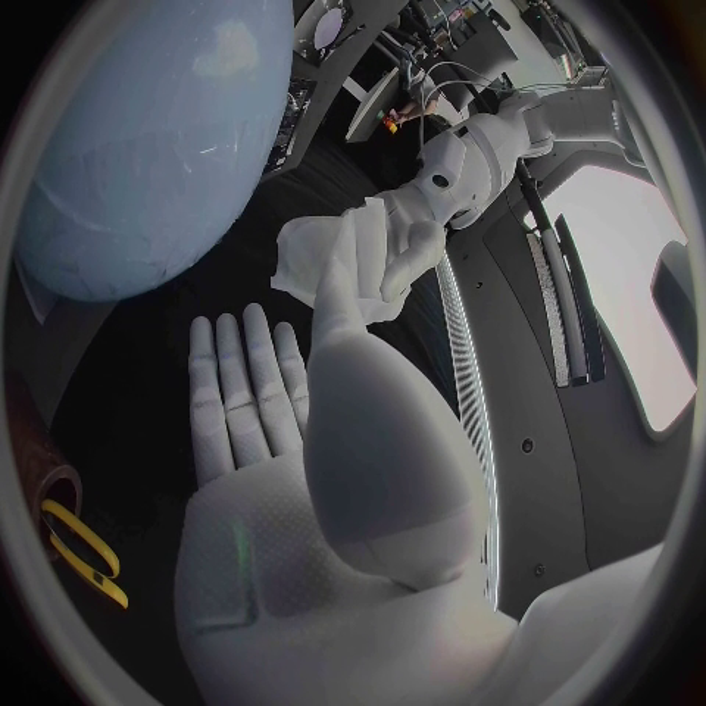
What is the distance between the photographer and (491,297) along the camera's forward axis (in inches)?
62.15

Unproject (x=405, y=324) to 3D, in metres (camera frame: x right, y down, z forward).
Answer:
(0.394, -0.154, 1.307)

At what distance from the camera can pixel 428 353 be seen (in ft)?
4.493

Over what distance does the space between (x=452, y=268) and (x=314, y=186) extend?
1.882 m

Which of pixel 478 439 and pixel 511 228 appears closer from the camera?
pixel 478 439

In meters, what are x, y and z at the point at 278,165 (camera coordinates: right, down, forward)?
(-0.189, -0.411, 0.430)

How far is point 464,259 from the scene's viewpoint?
84.04 inches

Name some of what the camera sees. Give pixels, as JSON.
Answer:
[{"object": "mask", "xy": [330, 255]}]

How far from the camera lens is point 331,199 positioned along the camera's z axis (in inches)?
55.73

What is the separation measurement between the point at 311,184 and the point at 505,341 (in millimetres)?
1853

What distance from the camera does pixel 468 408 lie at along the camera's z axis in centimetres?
131.6

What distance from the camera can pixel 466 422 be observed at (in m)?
1.240

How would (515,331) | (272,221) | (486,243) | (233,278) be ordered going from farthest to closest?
(486,243) > (515,331) > (272,221) > (233,278)

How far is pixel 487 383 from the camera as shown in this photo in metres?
1.335

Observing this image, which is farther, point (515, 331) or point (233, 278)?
point (515, 331)

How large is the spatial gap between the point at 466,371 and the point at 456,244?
168.6cm

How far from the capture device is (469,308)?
178.5 centimetres

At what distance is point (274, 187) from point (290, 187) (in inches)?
5.73
